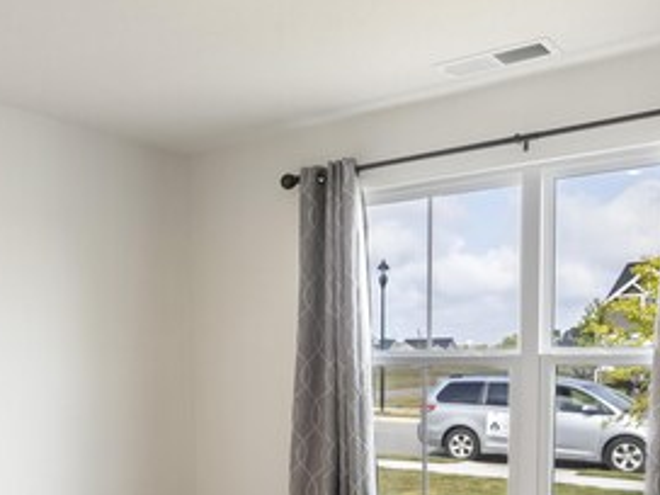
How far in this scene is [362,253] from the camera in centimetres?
361

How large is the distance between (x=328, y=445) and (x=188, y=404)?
933 mm

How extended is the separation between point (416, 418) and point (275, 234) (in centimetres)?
107

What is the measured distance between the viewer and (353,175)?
11.9 ft

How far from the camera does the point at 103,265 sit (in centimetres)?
370

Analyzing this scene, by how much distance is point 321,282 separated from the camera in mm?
3659

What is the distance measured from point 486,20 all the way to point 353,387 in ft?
4.93

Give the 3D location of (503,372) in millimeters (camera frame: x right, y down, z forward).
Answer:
(677, 508, 3391)

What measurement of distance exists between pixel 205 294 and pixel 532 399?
1.67 meters

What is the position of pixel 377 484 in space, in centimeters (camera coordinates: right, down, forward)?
(20, 104, 358)

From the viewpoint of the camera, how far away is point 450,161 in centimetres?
350

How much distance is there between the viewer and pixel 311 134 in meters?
3.88

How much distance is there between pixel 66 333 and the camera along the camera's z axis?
3482mm

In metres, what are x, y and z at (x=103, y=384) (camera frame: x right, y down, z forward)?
(-1.04, 0.63, 3.64)

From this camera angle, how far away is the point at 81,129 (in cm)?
366

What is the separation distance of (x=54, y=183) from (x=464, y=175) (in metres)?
1.72

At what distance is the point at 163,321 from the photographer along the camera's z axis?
4.00 m

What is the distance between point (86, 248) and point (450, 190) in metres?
1.60

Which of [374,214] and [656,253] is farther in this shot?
[374,214]
